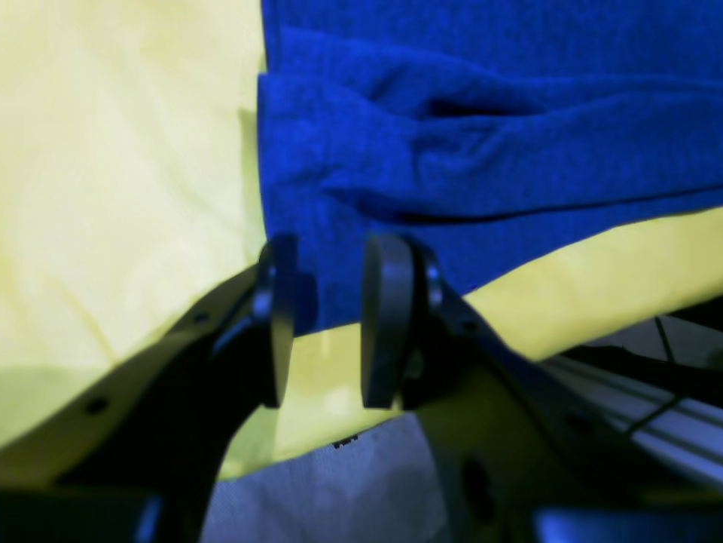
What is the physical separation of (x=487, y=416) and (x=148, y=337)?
0.430 feet

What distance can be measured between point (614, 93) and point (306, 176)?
6.60 inches

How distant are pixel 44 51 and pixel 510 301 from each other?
220mm

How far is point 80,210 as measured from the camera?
138 millimetres

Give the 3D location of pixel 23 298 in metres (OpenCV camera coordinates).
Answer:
(-0.117, 0.009, 0.135)

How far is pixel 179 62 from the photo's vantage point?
143 millimetres

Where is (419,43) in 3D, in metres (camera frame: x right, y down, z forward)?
(0.024, -0.096, 0.175)

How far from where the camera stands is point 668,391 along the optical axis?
0.254 m

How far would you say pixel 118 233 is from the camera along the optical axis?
0.144 meters

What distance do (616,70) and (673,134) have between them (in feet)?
0.165

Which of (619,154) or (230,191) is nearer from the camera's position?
(230,191)

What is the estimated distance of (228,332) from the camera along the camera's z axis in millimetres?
83

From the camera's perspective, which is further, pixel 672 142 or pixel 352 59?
pixel 672 142

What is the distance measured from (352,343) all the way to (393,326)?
3.79 inches

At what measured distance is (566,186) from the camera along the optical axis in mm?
209

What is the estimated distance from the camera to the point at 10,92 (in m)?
0.126

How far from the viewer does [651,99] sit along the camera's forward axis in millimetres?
218

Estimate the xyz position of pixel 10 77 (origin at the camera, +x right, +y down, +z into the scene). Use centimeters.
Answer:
(-11.3, -6.3, 12.5)

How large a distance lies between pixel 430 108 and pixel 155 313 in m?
0.142

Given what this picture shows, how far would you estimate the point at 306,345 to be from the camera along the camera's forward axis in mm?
177

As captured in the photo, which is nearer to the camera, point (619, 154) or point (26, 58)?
point (26, 58)
